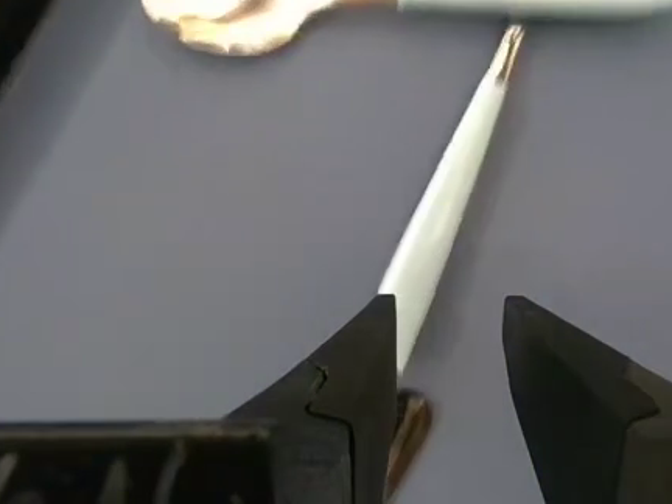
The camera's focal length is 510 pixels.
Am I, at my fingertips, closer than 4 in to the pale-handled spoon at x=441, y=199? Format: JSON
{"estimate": true}
